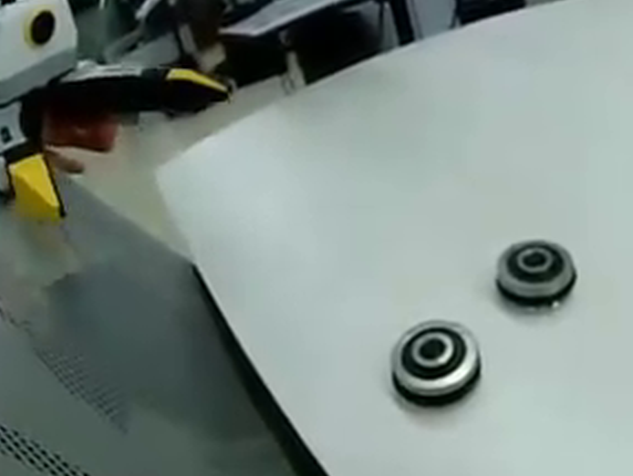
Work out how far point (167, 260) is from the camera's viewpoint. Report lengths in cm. Around 38.9 centimeters.
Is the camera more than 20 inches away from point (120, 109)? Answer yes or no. No.
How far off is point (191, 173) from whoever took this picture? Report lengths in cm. Around 54.0 centimeters.
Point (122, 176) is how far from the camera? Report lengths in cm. Around 302.5 centimeters.
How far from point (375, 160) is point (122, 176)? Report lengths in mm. Around 2990 millimeters.
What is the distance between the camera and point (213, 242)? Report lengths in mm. Around 395 millimeters.
